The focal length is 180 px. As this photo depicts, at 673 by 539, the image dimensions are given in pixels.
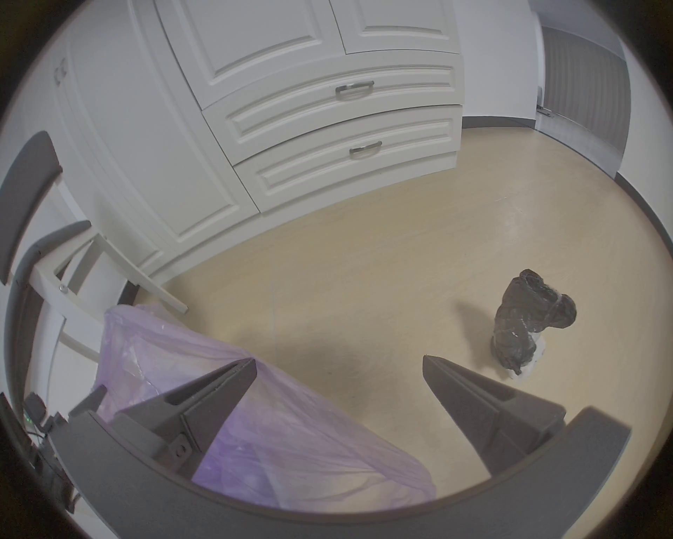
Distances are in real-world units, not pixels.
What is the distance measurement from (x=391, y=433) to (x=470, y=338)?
21.5 centimetres

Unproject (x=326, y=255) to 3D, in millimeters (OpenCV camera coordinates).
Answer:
(-29, -40, 498)

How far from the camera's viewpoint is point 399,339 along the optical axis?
1.035ft

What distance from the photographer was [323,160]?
19.98 inches

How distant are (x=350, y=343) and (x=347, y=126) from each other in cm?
56.4

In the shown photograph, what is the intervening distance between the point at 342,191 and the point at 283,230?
251 mm

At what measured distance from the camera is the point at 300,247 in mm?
547

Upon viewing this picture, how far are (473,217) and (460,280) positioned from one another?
23.8cm

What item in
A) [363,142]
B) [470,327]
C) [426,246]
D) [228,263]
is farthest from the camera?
[228,263]

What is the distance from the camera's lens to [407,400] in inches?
9.81

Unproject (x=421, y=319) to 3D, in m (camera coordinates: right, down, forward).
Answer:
(0.164, 0.096, 0.326)

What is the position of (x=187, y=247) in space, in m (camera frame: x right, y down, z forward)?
(-0.587, -0.086, 0.586)

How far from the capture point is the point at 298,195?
577 millimetres

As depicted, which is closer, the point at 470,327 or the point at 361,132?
the point at 470,327

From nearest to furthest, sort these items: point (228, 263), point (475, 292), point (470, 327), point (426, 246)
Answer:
point (470, 327), point (475, 292), point (426, 246), point (228, 263)

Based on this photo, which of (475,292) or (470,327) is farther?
(475,292)

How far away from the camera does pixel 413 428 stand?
219mm

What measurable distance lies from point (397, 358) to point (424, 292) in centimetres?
14.6

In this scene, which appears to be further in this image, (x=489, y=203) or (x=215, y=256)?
(x=215, y=256)

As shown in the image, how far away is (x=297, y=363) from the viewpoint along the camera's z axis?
33.7 centimetres

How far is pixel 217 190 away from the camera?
0.481m

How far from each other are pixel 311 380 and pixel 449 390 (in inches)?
12.05

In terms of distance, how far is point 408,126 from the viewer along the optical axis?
1.529 ft
